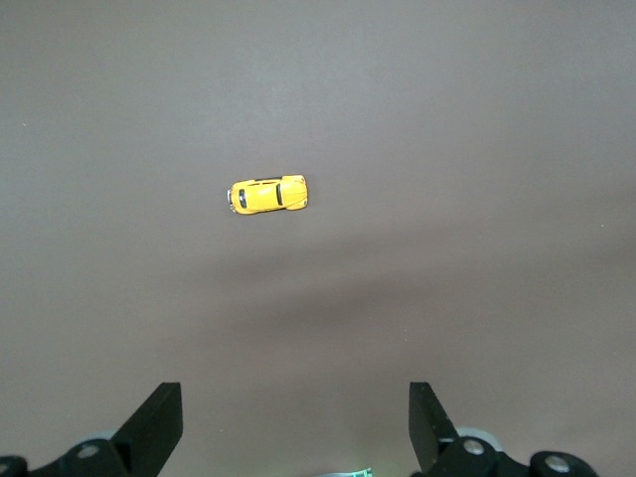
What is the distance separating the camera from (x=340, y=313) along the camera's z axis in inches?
23.42

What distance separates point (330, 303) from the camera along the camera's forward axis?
0.59 m

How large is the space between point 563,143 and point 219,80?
1.628 ft

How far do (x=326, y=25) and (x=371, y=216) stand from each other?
0.865 ft

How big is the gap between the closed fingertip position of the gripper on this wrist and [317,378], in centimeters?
47.8

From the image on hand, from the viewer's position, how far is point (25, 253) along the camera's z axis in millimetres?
552

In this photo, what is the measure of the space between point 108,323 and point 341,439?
41.8 centimetres

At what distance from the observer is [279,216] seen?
0.56m

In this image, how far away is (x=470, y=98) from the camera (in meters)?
0.54

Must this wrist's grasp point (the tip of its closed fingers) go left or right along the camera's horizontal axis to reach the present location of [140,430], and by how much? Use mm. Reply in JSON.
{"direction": "left", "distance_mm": 45}

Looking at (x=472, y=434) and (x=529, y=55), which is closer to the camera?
(x=529, y=55)

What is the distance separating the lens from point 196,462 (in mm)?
640

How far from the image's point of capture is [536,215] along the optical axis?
1.887 ft

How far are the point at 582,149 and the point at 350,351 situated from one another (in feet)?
1.50

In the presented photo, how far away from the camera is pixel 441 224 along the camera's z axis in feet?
1.87

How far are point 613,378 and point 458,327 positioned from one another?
292 mm

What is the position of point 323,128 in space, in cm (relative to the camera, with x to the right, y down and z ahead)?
(0.3, -15.9, 53.5)

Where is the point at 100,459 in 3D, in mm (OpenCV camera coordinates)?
(-58, 57, 100)

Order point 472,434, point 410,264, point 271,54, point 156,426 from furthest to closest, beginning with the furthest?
point 472,434
point 410,264
point 271,54
point 156,426

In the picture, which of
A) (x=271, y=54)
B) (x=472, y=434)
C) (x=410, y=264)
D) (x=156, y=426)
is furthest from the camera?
(x=472, y=434)

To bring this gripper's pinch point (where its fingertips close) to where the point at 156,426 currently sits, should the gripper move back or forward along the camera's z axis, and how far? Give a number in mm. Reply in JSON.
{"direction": "back", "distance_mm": 37}

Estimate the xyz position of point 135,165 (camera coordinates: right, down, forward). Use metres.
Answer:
(-0.258, -0.108, 0.533)

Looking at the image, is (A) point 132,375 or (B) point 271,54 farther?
(A) point 132,375

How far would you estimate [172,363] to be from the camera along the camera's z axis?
59.9cm

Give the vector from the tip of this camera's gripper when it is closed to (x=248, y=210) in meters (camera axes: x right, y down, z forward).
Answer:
(-0.090, -0.107, 0.370)

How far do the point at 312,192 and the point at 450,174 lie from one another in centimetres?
20.1

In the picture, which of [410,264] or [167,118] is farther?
[410,264]
